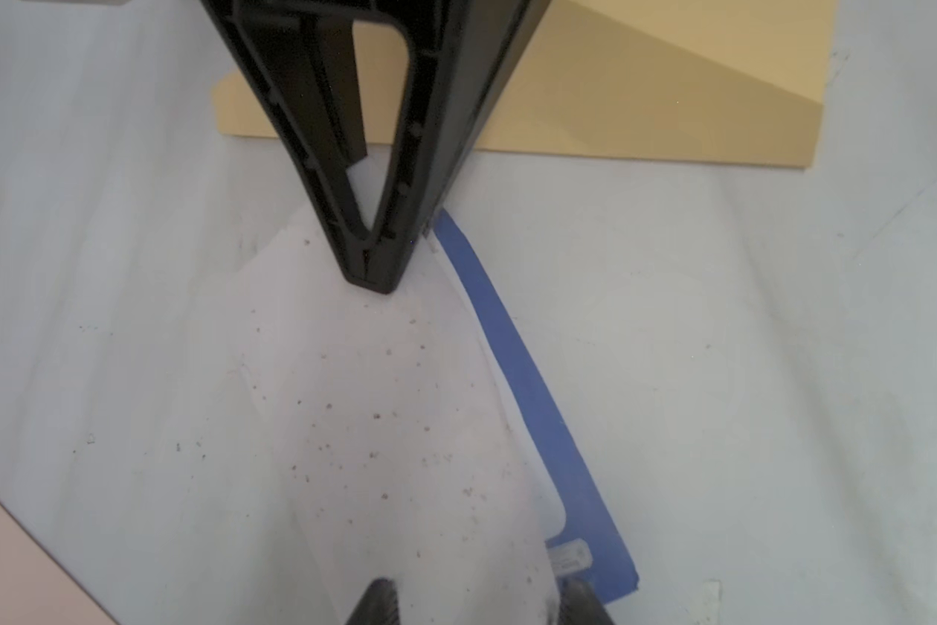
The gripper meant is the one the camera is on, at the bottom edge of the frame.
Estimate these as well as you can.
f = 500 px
The left-right offset of the letter paper @ 393,417 with respect to the end effector is 3 centimeters to the left.
For the fingertips to be even with the small white tag @ 568,556, the arm must advance 4 centimeters.
Along where the gripper points, the separation between its tips and the letter paper @ 393,417 is 7 centimeters.
